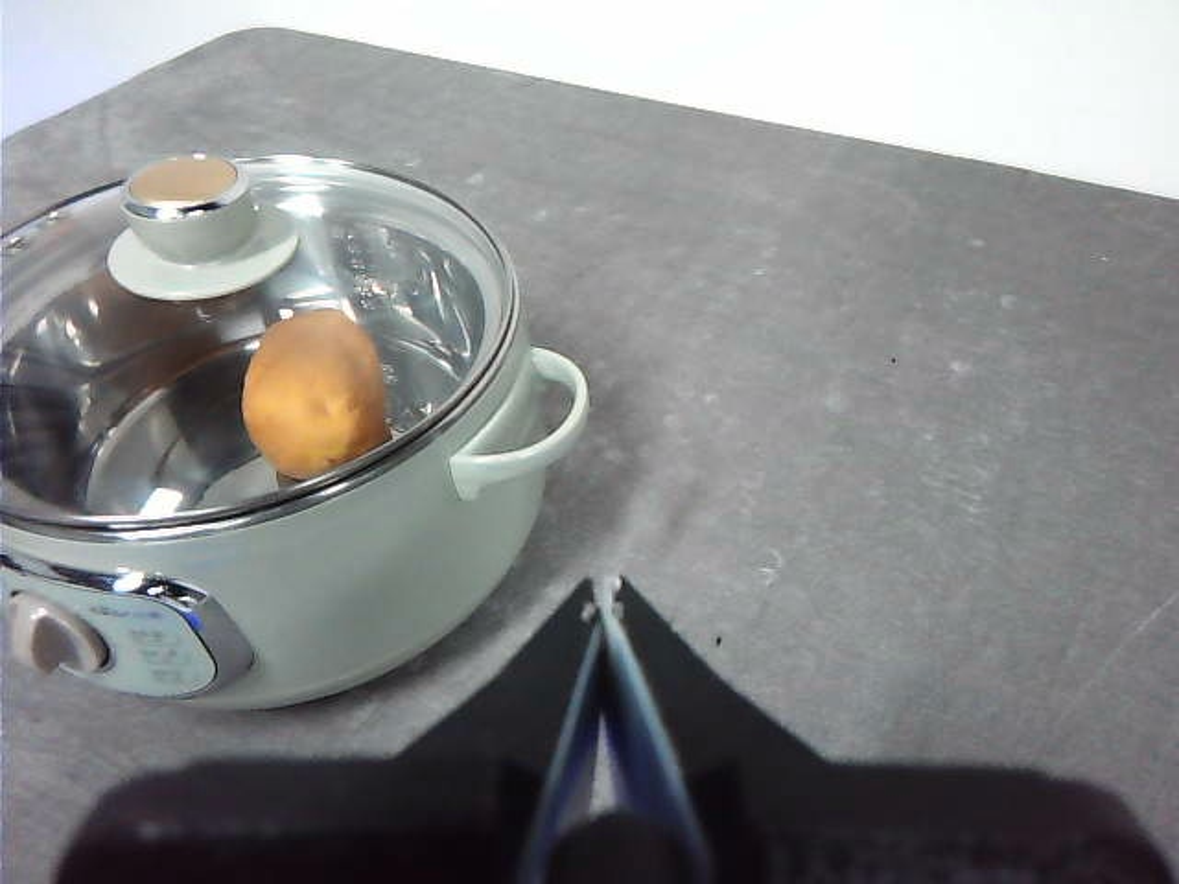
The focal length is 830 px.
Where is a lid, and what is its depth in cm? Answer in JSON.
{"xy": [124, 437], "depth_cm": 40.3}
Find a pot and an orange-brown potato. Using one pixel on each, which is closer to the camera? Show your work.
Pot: at (177, 571), depth ≈ 27.6 cm
Orange-brown potato: at (314, 396), depth ≈ 36.4 cm
Compare the depths: 27.6 < 36.4
Closer to the camera: pot
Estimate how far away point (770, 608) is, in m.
0.403
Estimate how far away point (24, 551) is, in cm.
27.6
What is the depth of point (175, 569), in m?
0.275
